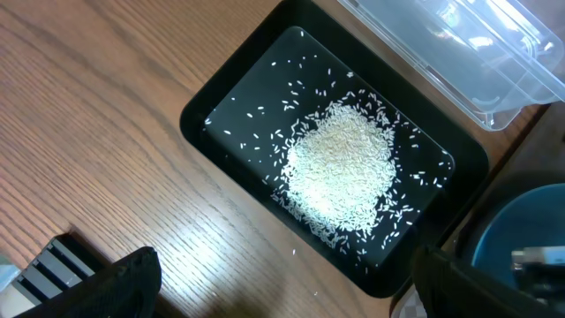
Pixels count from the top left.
<question>Along the tool's pointing axis, how far past the tip is the black tray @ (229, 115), in centimeters? Roughly is fine. Tell me briefly.</question>
<answer>Approximately 23 centimetres.</answer>
<question>Find the left/right offset of the black tray relative to the tips of the gripper. I need it in centimeters. Roughly is fine. Reply in plain English.</question>
<answer>6 centimetres to the left to line up with the black tray.</answer>
